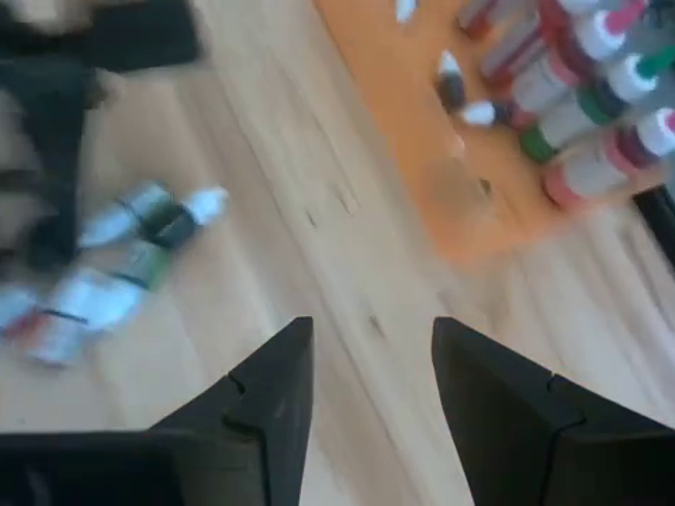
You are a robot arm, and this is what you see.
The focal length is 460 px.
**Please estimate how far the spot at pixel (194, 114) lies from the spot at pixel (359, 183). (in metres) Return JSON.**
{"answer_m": 0.114}

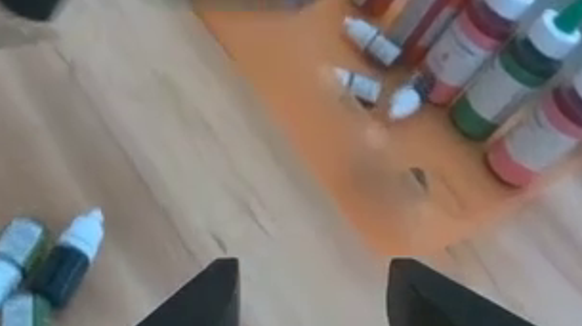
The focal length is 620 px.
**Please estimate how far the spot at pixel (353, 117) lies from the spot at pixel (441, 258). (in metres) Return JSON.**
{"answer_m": 0.101}

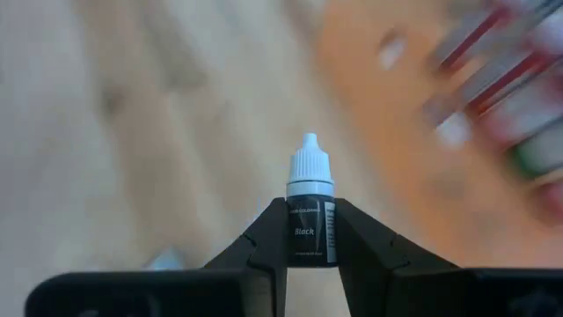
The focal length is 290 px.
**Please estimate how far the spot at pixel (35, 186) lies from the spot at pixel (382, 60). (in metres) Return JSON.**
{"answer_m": 0.288}

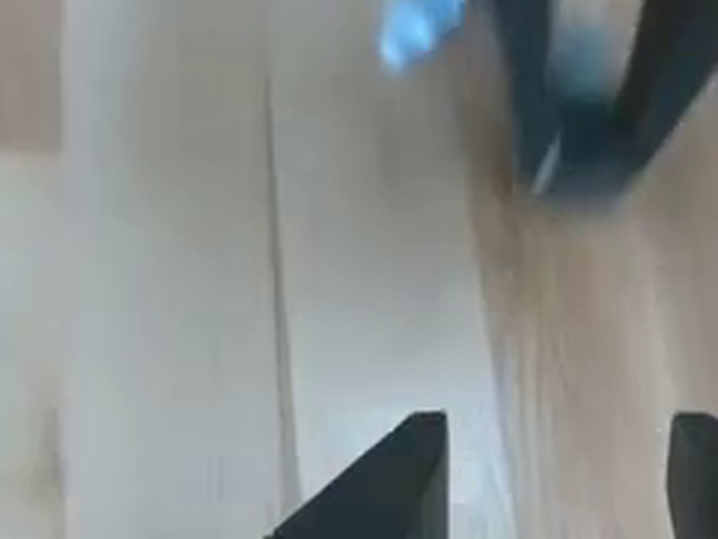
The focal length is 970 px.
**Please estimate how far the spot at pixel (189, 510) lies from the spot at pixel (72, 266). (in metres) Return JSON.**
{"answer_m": 0.054}

